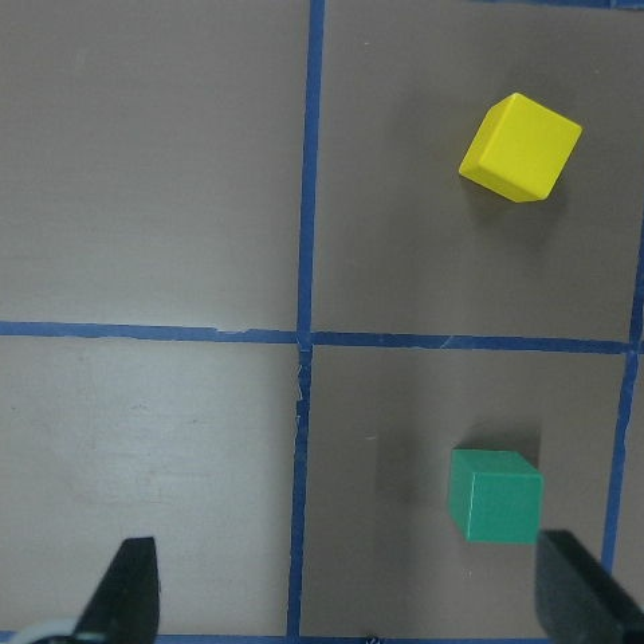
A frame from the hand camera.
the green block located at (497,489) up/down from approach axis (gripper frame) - 3.2 inches down
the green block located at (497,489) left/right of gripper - Right
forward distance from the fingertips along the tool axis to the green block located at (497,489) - 9.9 inches
